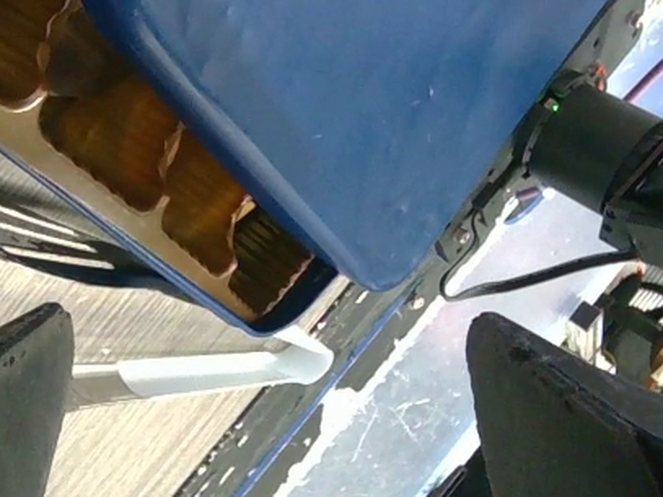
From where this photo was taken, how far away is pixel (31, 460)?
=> 11.9 centimeters.
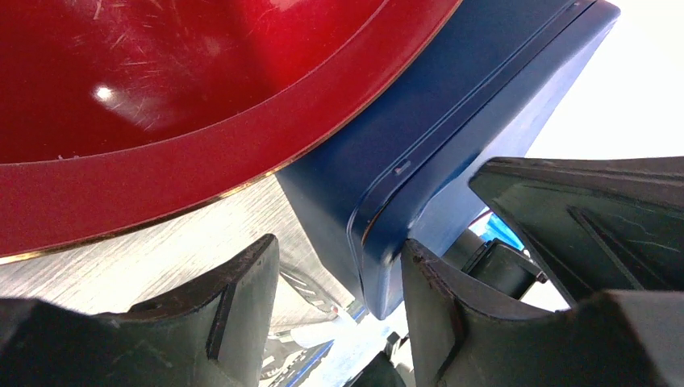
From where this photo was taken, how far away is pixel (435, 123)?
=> 14.0 centimeters.
